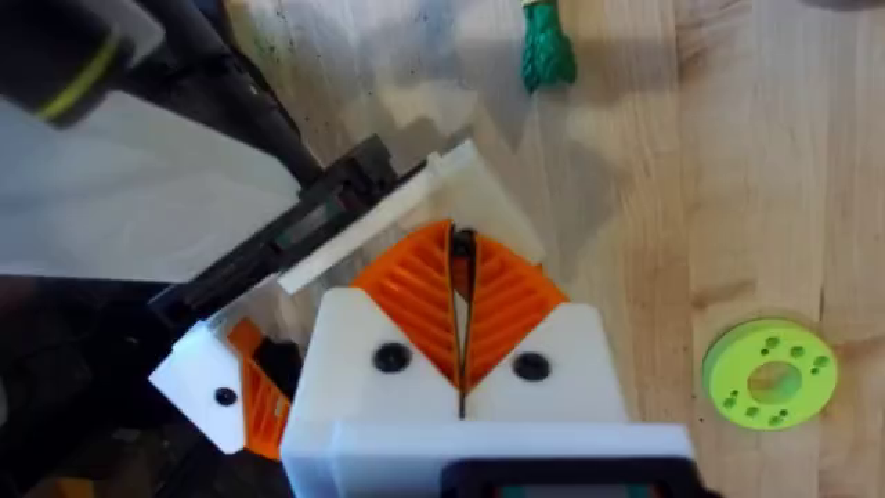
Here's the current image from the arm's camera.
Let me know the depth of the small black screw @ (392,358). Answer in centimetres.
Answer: About 13.5 cm from the camera.
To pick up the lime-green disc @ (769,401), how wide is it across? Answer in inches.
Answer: The lime-green disc @ (769,401): about 3.5 in.
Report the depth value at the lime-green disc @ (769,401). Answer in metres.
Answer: Approximately 0.382 m.
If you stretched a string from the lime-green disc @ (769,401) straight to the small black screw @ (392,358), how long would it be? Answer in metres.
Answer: I get 0.368 m.
